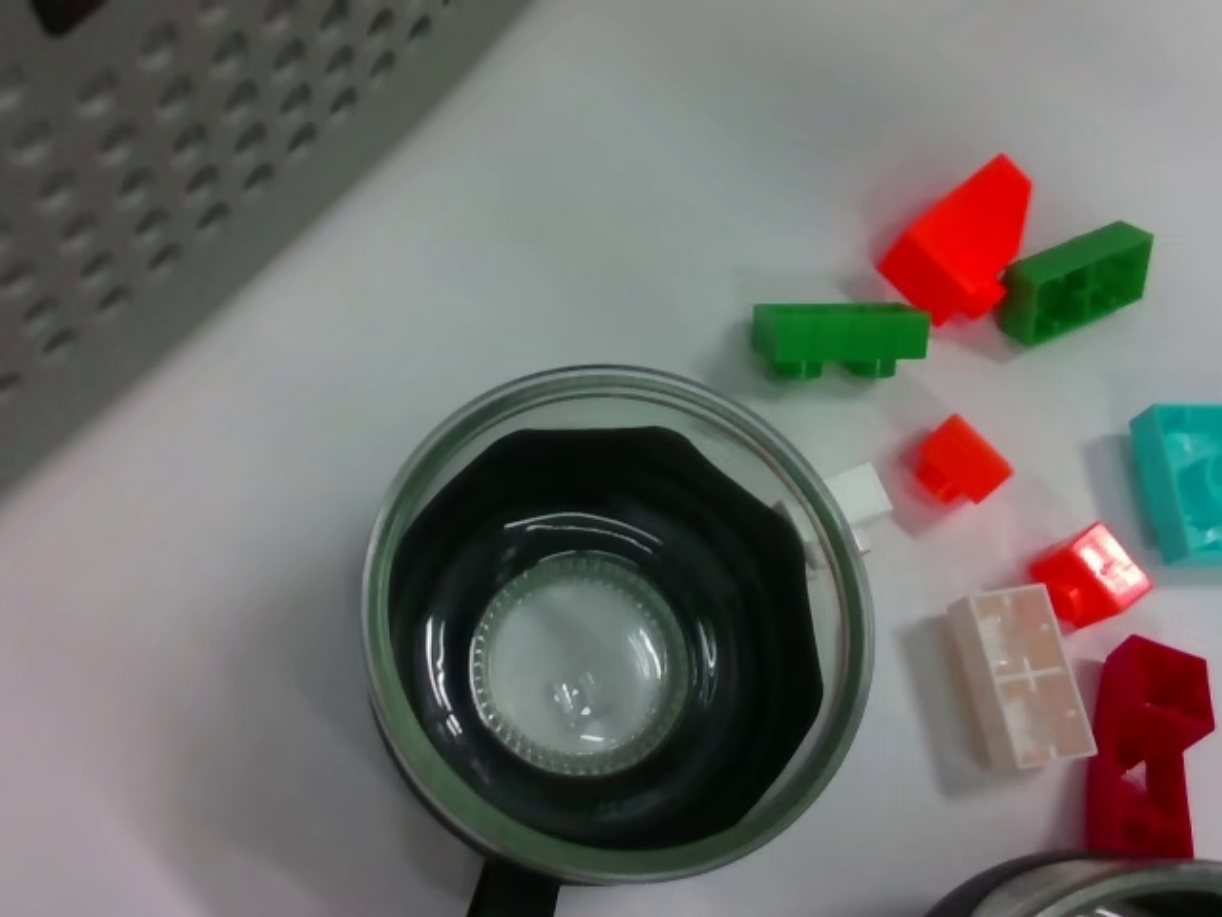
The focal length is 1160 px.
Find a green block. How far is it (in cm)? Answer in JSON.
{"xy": [841, 337], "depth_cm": 22.4}
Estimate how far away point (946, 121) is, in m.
0.262
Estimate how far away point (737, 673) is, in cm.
19.5
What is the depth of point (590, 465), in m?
0.191
